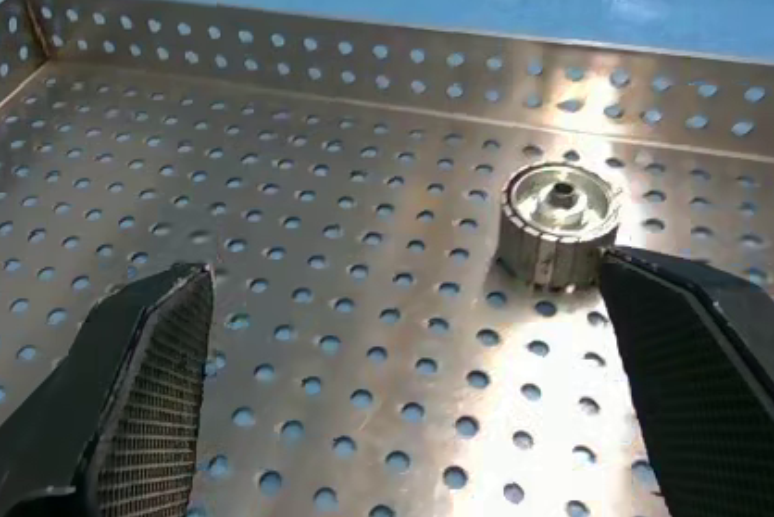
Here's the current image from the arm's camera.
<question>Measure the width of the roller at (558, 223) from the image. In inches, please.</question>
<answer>about 1.3 in</answer>
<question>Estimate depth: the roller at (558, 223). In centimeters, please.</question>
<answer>about 21.3 cm</answer>
